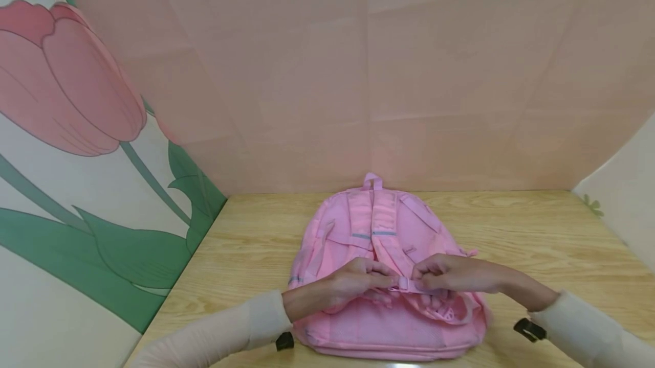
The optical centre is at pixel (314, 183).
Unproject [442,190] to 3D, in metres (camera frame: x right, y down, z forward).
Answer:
(0.371, 0.023, 0.702)

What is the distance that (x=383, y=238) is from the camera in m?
0.54

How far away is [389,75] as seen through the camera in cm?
47.3

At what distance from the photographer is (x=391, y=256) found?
1.625 ft

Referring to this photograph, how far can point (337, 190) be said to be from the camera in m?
0.78

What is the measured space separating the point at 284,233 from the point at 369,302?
1.005 feet

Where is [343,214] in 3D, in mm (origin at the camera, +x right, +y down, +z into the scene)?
(76, 91, 634)

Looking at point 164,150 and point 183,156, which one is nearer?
point 164,150

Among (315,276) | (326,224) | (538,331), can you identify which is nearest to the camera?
(538,331)

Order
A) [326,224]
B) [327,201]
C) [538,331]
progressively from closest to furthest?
[538,331], [326,224], [327,201]

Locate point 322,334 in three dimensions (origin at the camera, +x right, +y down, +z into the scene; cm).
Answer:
(1.4, 28.9, 41.7)

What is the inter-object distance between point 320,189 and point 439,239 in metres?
0.37

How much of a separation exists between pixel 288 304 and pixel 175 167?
0.49 metres

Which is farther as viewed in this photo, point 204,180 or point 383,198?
point 204,180

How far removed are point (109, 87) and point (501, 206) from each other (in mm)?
956

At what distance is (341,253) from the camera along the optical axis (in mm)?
542

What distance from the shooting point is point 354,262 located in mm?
424

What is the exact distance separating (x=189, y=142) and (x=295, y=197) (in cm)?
35.4

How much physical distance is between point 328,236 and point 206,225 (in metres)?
0.40

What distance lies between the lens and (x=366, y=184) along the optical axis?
26.92 inches

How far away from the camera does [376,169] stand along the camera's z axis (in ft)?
2.18

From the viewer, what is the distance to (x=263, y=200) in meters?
0.81
